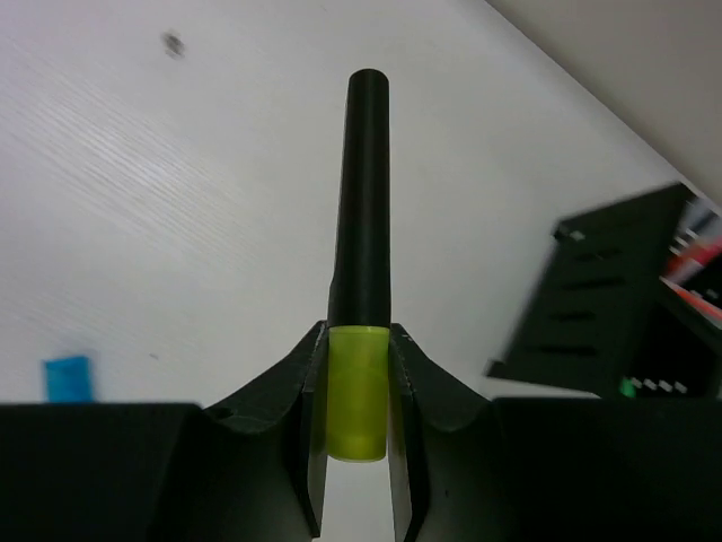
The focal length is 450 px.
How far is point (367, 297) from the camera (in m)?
0.119
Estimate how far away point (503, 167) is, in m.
0.446
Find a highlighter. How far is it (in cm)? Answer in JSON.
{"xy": [359, 296], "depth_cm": 12.0}
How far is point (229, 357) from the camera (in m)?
0.337
